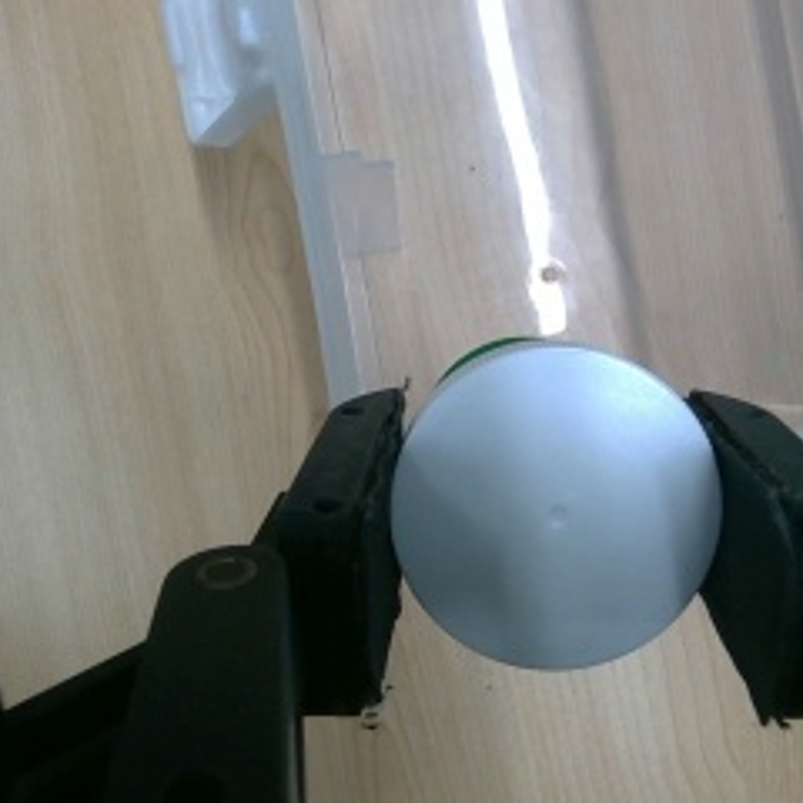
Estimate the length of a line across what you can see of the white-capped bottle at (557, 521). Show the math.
True span ≈ 4.0 cm
Edges: (557, 342), (557, 670)
Span in pixels = 670 - 342 = 328 px
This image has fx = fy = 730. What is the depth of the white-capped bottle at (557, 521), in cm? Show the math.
Depth = focal length · true span / span in pixels = 730 · 4.0 / 328 = 8.9 cm
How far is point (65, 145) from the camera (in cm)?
25.8
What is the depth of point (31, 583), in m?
0.26
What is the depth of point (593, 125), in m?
0.27
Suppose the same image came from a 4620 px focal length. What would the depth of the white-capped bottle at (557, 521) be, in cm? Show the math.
Depth = focal length · true span / span in pixels = 4620 · 4.0 / 328 = 56.3 cm
